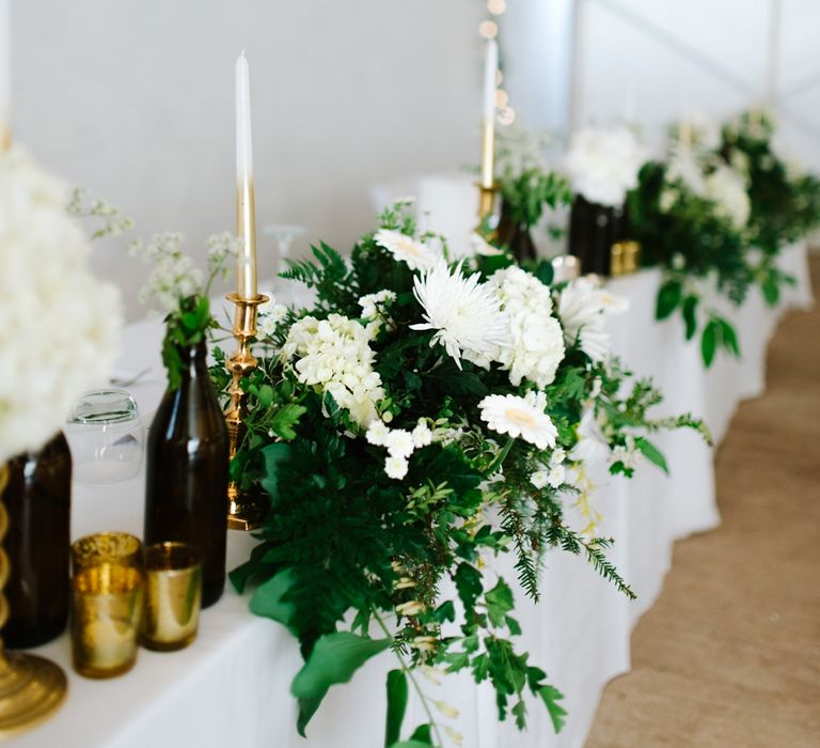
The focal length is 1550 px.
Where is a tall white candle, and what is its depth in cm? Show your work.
Pixel: (245, 187)
Endpoints: (242, 50), (247, 298)
Size in the image = sqrt((247 - 242)**2 + (298 - 50)**2) = 248 px
Physical size ~ 24.2 cm
Depth = focal length * physical size / size in the image = 1550 * 24.2 / 248 = 151.2 cm
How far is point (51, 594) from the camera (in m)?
1.31
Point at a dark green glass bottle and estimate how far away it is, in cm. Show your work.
Pixel: (189, 471)
Endpoints: (185, 349), (204, 606)
Size in the image = sqrt((204 - 185)**2 + (606 - 349)**2) = 258 px
Physical size ~ 22.7 cm
Depth = focal length * physical size / size in the image = 1550 * 22.7 / 258 = 136.4 cm
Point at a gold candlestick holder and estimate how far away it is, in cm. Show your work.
Pixel: (236, 411)
Endpoints: (240, 296), (240, 529)
Size in the image = 529 - 296 = 233 px
Physical size ~ 23.8 cm
Depth = focal length * physical size / size in the image = 1550 * 23.8 / 233 = 158.3 cm
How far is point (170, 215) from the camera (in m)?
4.20
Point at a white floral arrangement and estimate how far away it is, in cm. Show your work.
Pixel: (604, 164)
Endpoints: (589, 201), (620, 125)
Size in the image = sqrt((620 - 589)**2 + (201 - 125)**2) = 82 px
Physical size ~ 16.0 cm
Depth = focal length * physical size / size in the image = 1550 * 16.0 / 82 = 302.4 cm
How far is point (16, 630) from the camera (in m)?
1.30
